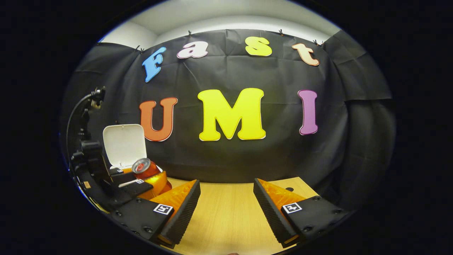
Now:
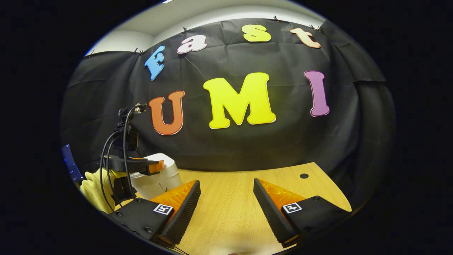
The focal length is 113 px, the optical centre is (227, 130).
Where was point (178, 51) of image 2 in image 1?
[178, 55]
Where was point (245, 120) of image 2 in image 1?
[236, 135]
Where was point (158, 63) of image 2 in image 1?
[156, 65]
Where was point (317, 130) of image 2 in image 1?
[304, 147]
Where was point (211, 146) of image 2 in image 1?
[199, 157]
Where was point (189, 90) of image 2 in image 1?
[182, 98]
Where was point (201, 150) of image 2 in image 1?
[188, 160]
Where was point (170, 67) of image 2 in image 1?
[167, 71]
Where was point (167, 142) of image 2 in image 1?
[155, 148]
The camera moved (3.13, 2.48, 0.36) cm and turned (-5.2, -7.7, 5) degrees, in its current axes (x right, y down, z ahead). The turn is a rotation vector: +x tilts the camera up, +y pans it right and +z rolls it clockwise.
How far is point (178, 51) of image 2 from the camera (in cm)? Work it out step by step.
Match in image 1: (178, 55)
Lens distortion: too large to triangulate
Depth: about 62.1 cm
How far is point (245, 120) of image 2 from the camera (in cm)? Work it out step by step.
Match in image 1: (236, 135)
Lens distortion: small
With the camera's turn undone = (236, 135) rotated by (5.2, 7.7, -5) degrees = (252, 123)
Shift in x = 252 - 245 = 7 px, too small to triangulate
Depth: about 61.7 cm
